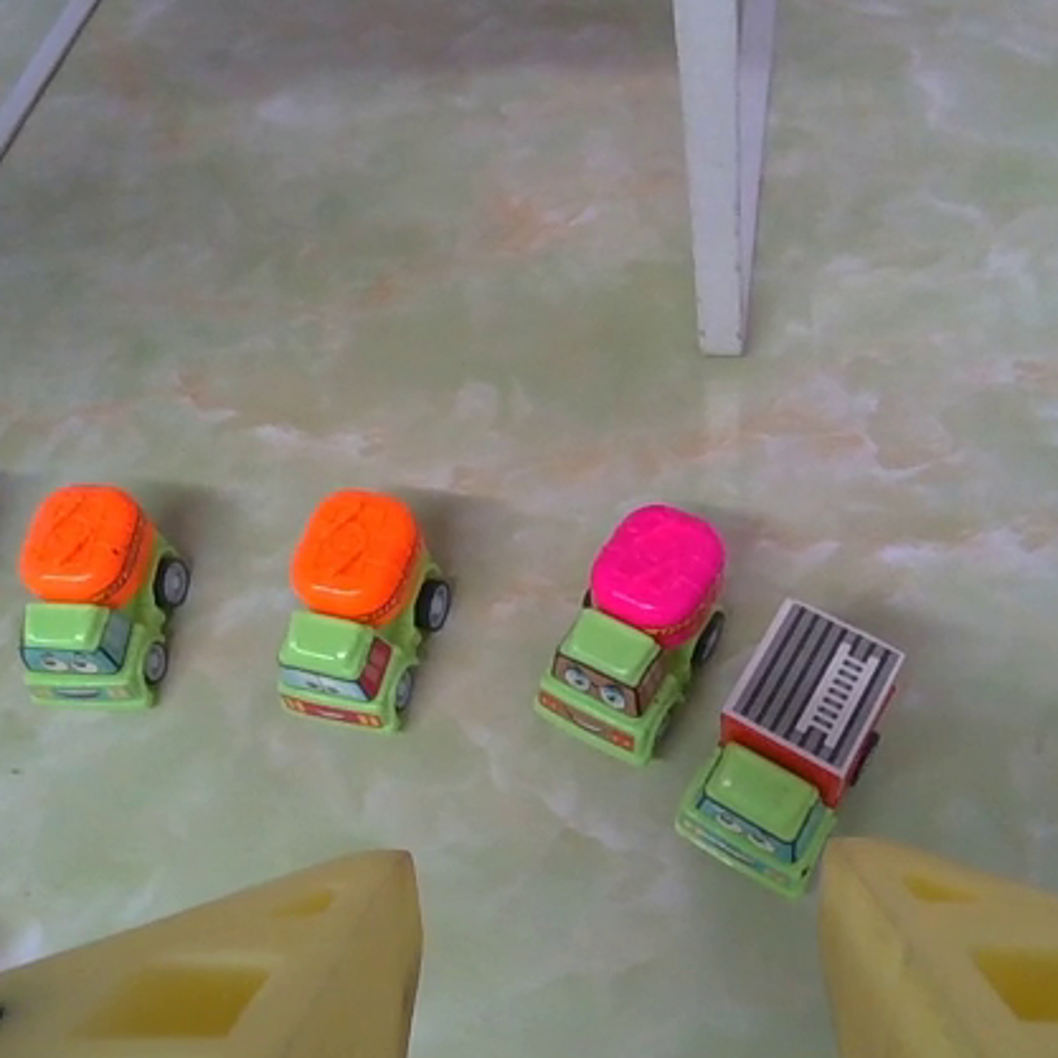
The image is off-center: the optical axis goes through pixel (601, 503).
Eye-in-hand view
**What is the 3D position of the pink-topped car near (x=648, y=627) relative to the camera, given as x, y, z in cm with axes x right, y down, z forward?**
1.0, 2.6, 20.9

